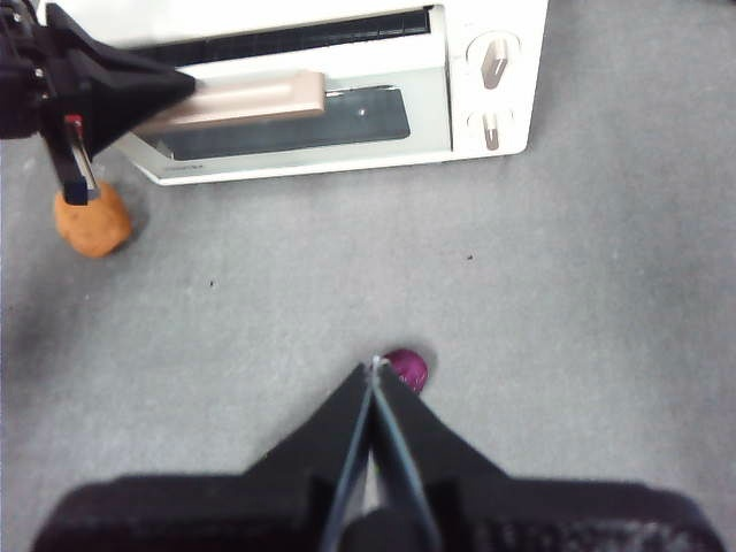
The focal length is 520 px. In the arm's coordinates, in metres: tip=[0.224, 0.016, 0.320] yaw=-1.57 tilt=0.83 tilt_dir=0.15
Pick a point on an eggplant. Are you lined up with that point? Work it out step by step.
Eggplant: pixel (407, 367)
Spot straight below the gripper: (432, 474)
Offset right in the picture ≈ -0.014 m
Offset up in the picture ≈ 0.073 m
Picture right, in the arm's axes = (cos(yaw), sin(yaw)) = (cos(-1.57), sin(-1.57)) = (0.001, -1.000)
Picture up, in the arm's axes = (-sin(yaw), cos(yaw)) = (1.000, 0.001)
Move = offset right · picture right + offset up · picture up = -0.014 · (0.001, -1.000) + 0.073 · (1.000, 0.001) = (0.073, 0.014) m
New position = tip + move = (0.224, 0.016) + (0.073, 0.014) = (0.297, 0.030) m
Length of the move = √(0.073² + 0.014²) = 0.074 m
Lined up (within 0.02 m)? 0.074 ≥ 0.02, so no
